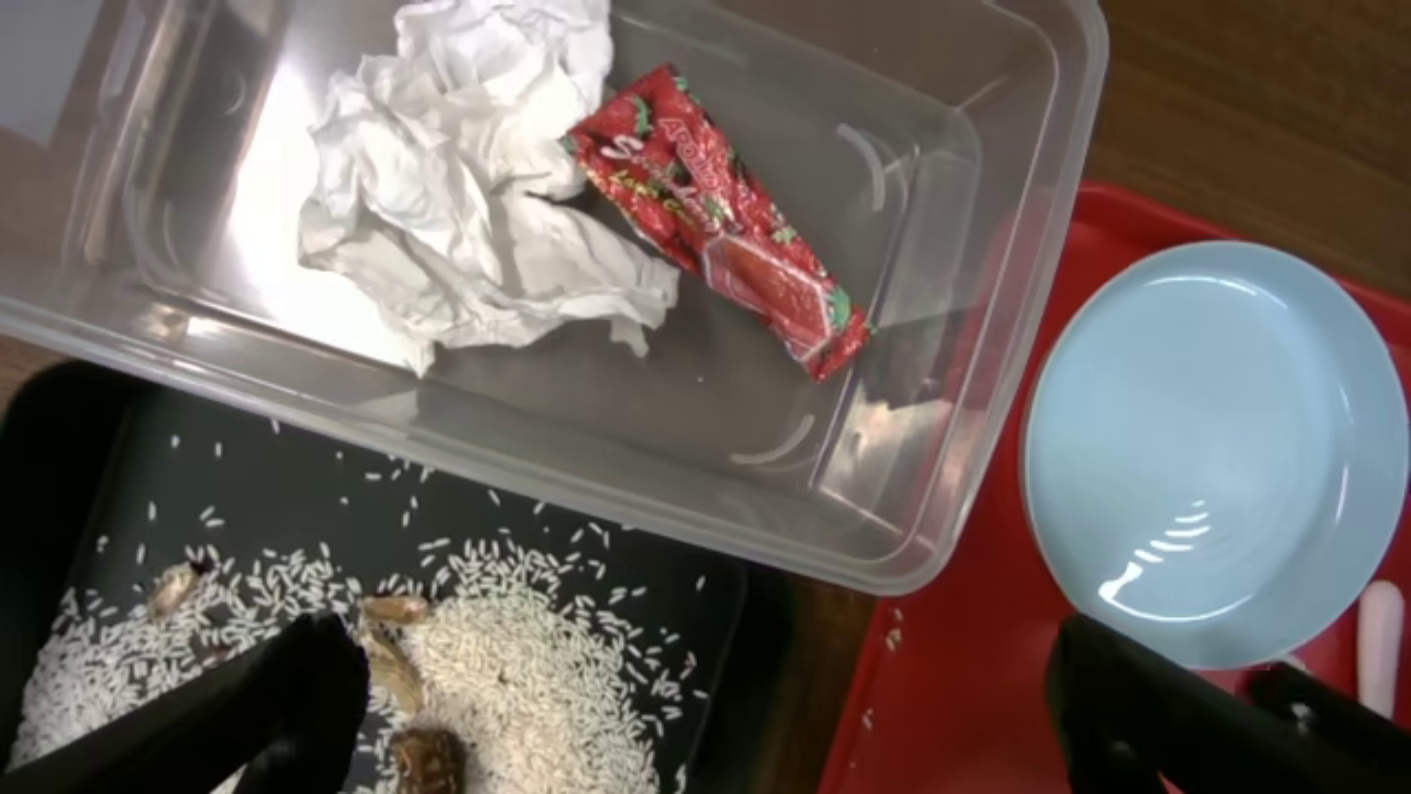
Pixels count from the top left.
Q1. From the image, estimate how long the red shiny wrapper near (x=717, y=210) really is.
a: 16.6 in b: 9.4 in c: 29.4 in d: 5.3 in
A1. d

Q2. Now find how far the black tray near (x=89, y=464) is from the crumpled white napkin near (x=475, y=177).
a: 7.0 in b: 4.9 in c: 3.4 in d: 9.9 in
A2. a

